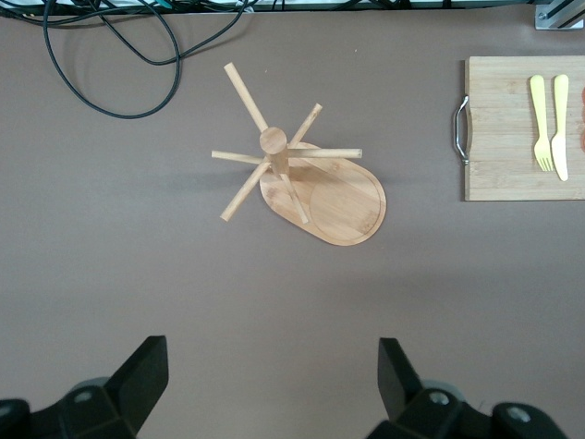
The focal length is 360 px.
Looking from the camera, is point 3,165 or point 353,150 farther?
point 3,165

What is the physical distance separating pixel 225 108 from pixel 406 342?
20.00 inches

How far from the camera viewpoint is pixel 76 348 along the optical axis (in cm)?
61.5

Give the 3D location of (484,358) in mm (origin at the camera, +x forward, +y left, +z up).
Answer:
(618, -337, -243)

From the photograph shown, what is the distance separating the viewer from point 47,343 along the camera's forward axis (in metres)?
0.614

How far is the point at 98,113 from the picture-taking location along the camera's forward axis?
60.7cm

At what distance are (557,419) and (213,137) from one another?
0.776 meters

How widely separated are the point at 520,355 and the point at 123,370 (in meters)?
0.701

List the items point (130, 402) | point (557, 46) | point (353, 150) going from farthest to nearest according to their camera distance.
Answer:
point (557, 46) > point (353, 150) > point (130, 402)

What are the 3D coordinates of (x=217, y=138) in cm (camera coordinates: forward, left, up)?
(60.9, 12.6, 13.8)

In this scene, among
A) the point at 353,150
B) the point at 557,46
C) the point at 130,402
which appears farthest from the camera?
the point at 557,46

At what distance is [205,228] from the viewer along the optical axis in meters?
0.612

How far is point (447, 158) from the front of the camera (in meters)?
0.610

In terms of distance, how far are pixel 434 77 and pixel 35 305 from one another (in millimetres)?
788

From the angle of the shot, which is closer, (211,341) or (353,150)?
(353,150)

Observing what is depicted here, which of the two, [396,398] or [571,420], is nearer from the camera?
[396,398]

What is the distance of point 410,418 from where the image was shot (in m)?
0.093

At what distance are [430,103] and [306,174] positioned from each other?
0.803 feet

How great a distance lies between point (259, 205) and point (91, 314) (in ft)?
1.131

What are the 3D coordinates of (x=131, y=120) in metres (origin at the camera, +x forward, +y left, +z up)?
(0.607, 0.272, 0.168)

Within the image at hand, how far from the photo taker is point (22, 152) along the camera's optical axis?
60.7cm

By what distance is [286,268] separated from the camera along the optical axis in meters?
0.613

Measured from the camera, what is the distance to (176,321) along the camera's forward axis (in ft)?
2.016
